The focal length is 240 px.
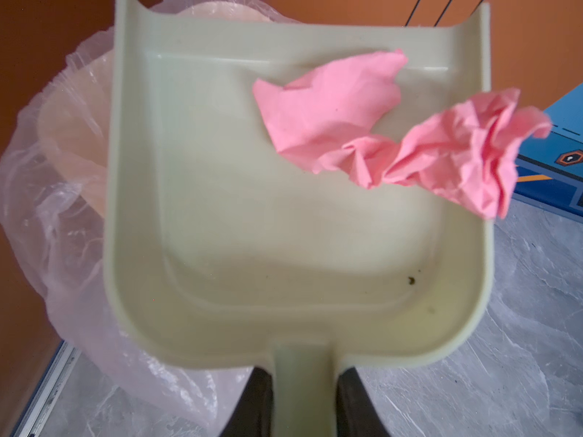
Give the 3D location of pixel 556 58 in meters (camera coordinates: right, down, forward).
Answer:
(0.375, -0.212, 0.323)

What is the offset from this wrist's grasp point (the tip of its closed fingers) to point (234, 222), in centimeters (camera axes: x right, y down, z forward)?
(-2.8, -4.8, 0.9)

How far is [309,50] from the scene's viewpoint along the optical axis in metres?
0.10

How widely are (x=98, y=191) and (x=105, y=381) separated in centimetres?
32.9

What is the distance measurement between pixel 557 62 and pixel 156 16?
50.9 cm

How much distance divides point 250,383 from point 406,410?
425mm

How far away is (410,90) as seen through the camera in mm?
98

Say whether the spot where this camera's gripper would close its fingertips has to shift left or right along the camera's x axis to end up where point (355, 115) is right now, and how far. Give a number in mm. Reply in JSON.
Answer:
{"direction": "right", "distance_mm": 21}

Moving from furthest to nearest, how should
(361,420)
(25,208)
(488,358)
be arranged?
(488,358) → (25,208) → (361,420)

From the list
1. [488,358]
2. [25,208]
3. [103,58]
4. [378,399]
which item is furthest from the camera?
[488,358]

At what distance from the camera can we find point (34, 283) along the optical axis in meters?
0.15

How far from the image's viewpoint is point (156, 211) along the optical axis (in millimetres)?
100

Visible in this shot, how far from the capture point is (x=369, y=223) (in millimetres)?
100

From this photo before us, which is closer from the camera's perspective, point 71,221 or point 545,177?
point 71,221

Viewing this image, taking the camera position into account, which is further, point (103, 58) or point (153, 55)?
point (103, 58)

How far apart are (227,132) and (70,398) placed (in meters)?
0.43

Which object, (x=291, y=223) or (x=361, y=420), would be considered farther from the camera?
(x=291, y=223)

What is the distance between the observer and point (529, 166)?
496 mm

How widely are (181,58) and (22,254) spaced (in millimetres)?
146

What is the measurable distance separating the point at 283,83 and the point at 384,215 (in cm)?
6.6

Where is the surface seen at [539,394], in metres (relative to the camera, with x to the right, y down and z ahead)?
(0.430, 0.285, 0.406)

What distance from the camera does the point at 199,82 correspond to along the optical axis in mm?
102

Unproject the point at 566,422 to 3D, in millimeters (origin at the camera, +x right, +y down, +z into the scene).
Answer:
(467, 323, 396)

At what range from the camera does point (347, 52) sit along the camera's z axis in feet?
0.32

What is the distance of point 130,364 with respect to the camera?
143 mm

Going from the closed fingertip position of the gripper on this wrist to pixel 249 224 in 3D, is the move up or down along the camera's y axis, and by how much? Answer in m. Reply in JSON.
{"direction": "up", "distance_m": 0.047}

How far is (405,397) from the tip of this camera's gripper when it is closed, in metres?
0.40
